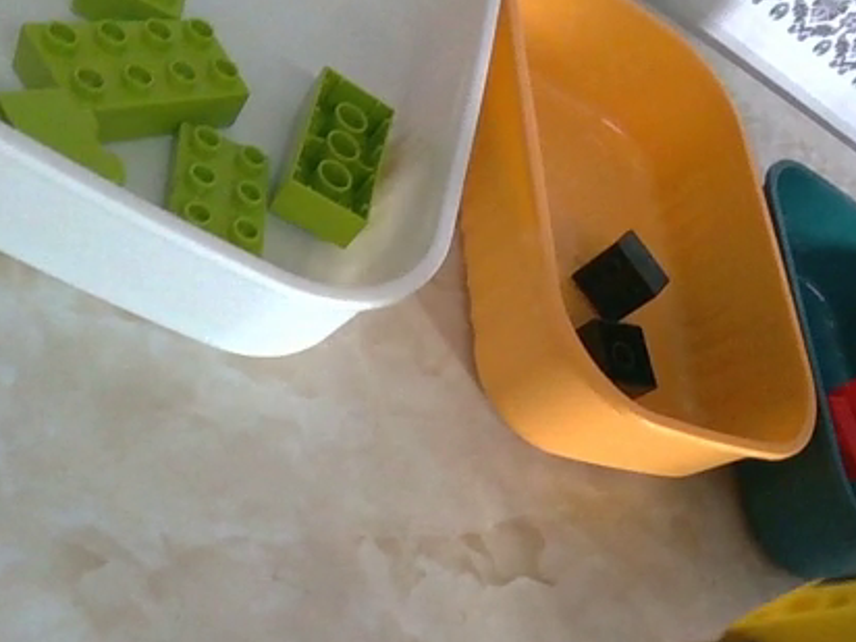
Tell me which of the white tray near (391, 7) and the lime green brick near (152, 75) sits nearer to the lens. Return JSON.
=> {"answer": "lime green brick"}
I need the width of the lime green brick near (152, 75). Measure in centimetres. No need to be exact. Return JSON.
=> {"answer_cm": 4}
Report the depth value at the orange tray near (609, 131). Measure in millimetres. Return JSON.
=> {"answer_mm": 464}
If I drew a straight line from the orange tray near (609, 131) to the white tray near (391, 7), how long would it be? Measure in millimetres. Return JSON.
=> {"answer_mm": 142}
